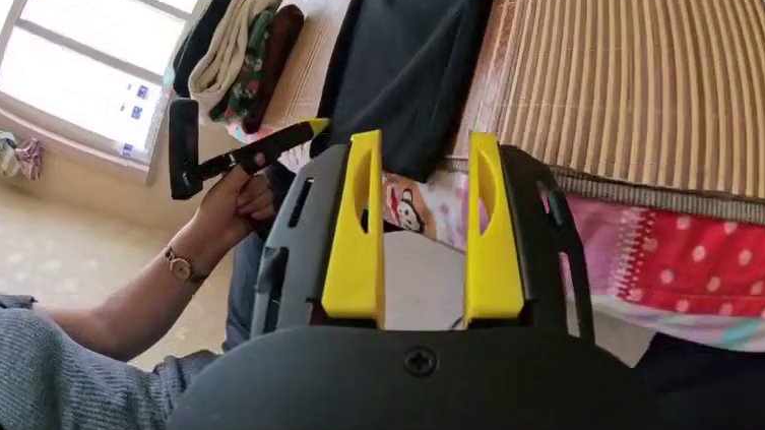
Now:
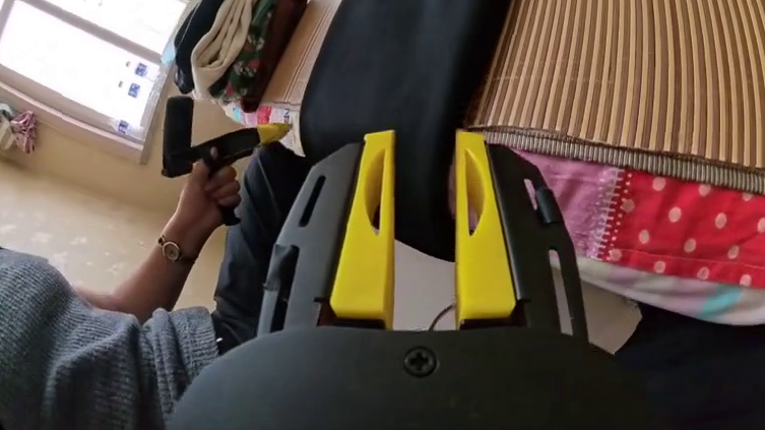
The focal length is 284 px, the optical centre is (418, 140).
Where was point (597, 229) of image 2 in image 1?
[618, 269]
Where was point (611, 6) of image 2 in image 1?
[625, 22]
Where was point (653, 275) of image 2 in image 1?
[675, 314]
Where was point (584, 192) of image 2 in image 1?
[604, 233]
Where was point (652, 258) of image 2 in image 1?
[675, 297]
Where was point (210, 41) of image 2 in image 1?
[208, 64]
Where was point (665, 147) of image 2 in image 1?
[690, 185]
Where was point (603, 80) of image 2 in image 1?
[622, 109]
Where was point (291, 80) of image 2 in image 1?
[290, 101]
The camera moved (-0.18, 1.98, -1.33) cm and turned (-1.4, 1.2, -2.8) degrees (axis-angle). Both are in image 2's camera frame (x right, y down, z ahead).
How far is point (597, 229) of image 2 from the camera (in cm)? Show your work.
Match in image 1: (618, 269)
Lens distortion: too large to triangulate
Estimated depth ~ 13.4 cm
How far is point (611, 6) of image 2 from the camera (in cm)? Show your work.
Match in image 1: (625, 22)
Lens distortion: too large to triangulate
Estimated depth ~ 14.9 cm
